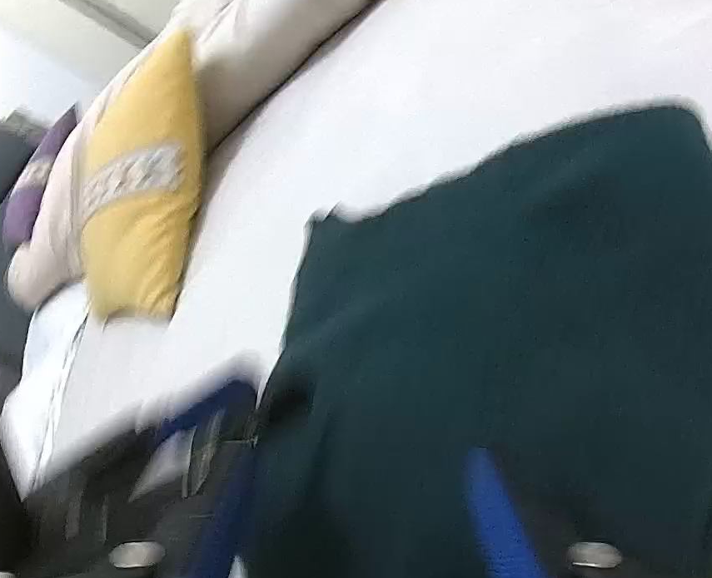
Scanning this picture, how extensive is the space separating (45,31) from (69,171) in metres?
1.541

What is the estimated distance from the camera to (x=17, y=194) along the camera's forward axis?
3.815 ft

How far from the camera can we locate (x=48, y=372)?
1070 millimetres

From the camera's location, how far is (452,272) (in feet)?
0.813

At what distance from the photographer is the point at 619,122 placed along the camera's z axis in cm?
21.1

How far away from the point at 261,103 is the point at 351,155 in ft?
1.222

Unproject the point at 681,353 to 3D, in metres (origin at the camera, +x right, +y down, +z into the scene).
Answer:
(0.110, 0.020, 0.150)

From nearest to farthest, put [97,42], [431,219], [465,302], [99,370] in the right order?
1. [465,302]
2. [431,219]
3. [99,370]
4. [97,42]

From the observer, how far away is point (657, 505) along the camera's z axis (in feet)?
0.423

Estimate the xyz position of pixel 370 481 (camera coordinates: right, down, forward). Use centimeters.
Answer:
(0.6, 8.5, 21.9)

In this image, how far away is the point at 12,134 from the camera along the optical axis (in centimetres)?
165.9

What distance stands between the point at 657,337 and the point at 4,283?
1.798 m

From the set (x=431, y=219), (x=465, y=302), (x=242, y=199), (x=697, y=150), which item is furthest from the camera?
(x=242, y=199)

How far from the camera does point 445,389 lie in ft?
0.705

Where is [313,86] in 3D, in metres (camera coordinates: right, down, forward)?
(-0.052, -0.247, 0.596)

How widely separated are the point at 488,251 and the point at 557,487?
4.59 inches

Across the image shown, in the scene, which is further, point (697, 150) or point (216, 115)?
point (216, 115)

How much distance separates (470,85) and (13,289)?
1.277 metres

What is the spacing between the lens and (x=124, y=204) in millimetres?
615

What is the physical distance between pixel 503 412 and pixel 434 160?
19.2 centimetres

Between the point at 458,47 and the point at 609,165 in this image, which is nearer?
the point at 609,165

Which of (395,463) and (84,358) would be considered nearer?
(395,463)

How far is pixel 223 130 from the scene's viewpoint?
0.739 meters
